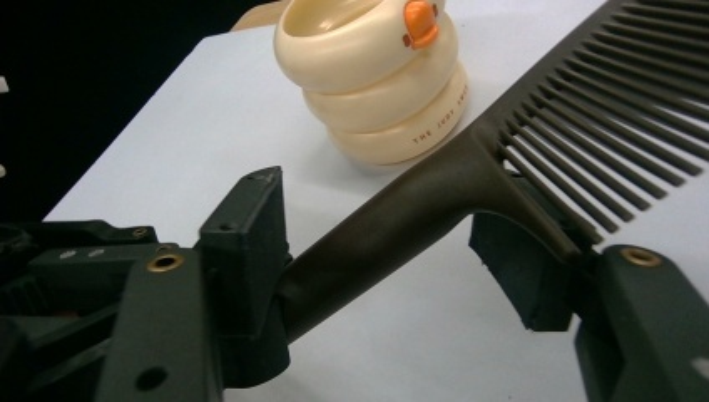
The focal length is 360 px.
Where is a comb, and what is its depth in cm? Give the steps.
Location: (594, 129)
Opposite edges: (465, 130), (572, 260)
Size in the image = √((572 - 465)² + (260 - 130)²) = 168 px
True size ≈ 3.4 cm
Distance from the camera = focal length × true size / size in the image = 360 × 3.4 / 168 = 7.3 cm
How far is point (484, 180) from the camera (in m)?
0.073
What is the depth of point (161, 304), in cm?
6.1
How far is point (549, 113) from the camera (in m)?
0.074
